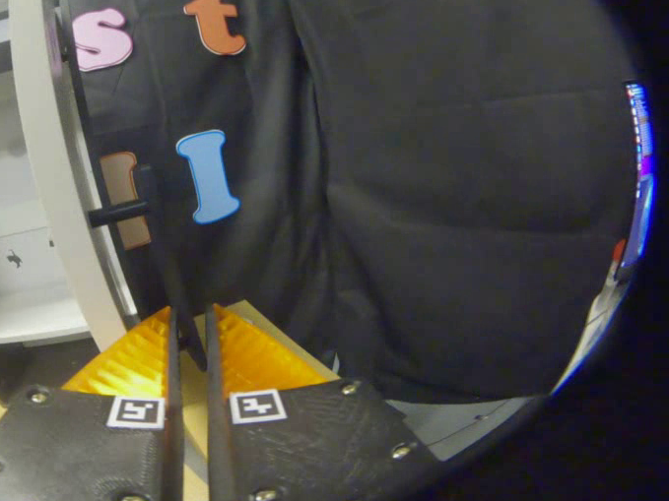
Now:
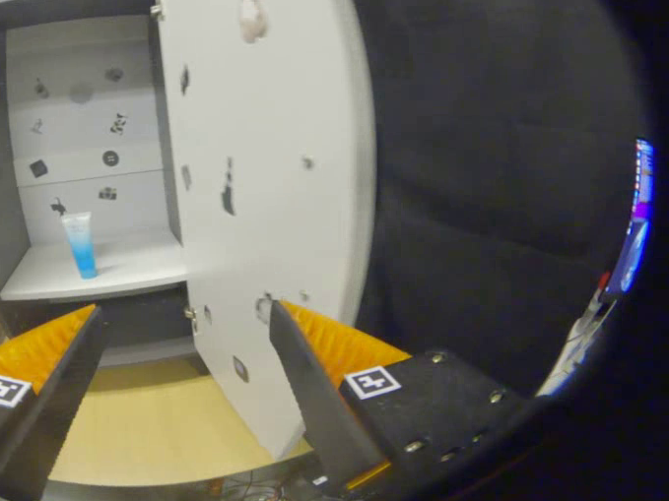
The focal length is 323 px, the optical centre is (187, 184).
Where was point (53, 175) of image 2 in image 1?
[4, 228]
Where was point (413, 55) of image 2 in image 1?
[362, 50]
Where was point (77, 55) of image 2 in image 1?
[9, 107]
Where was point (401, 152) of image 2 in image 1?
[367, 155]
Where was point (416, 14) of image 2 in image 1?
[358, 4]
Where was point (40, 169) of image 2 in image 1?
out of view
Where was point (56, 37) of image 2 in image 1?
out of view
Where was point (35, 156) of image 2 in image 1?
out of view
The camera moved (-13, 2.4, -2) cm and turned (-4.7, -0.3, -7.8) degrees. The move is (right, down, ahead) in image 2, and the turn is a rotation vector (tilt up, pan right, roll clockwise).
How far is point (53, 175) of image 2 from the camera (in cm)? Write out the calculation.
In image 1: (4, 228)
Lens distortion: too large to triangulate
Estimated depth ≈ 70.4 cm
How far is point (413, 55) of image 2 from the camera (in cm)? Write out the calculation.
In image 1: (362, 50)
Lens distortion: too large to triangulate
Estimated depth ≈ 76.4 cm
